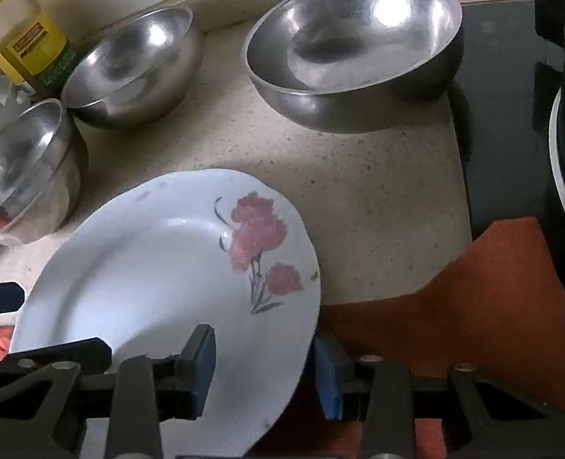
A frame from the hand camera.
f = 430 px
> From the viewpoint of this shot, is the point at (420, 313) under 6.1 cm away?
No.
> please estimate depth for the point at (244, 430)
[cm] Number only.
12.8
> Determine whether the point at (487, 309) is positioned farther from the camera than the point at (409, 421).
Yes.
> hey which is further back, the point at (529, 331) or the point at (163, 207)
point at (163, 207)
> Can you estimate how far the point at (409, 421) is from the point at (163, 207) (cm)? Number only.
18.5
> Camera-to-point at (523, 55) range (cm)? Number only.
20.8
